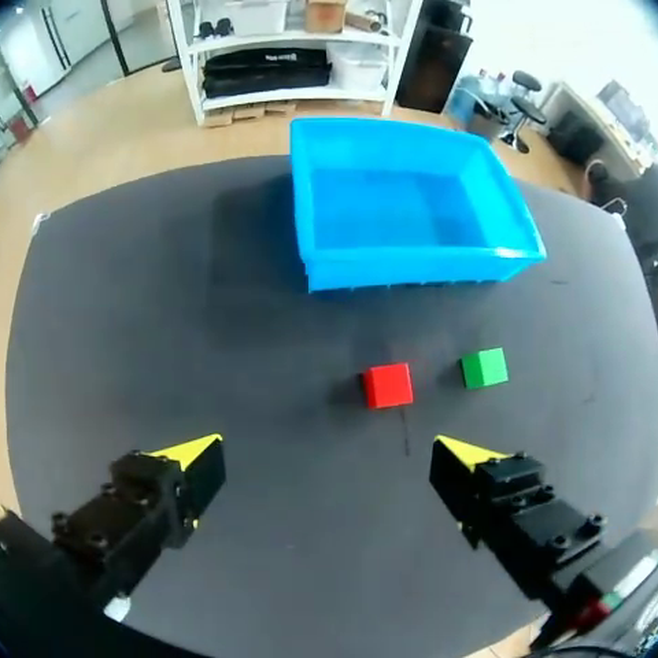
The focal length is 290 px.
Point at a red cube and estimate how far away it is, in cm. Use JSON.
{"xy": [385, 383], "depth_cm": 20.8}
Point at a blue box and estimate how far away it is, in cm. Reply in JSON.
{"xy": [403, 202], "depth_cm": 28.5}
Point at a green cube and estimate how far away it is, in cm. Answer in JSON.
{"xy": [483, 366], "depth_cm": 21.7}
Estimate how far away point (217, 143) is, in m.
1.209
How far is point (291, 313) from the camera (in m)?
0.247
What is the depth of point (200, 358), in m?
0.231
